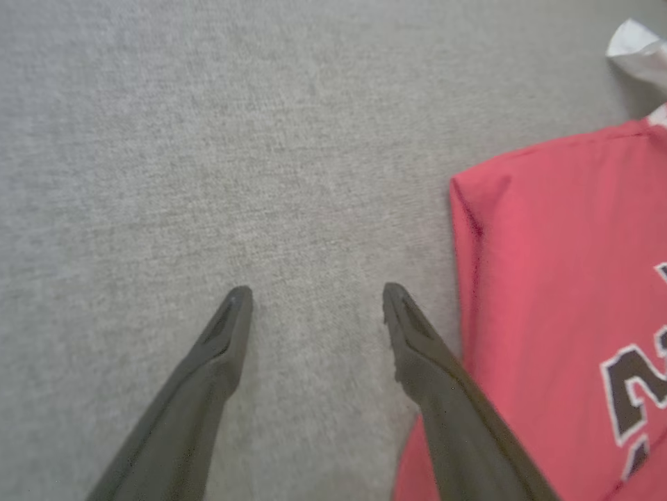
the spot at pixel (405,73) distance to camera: 0.16 meters
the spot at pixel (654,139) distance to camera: 0.22 meters
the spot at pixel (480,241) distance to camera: 0.15 meters
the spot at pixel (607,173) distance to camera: 0.20 meters
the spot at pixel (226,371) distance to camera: 0.08 meters
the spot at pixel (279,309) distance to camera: 0.11 meters
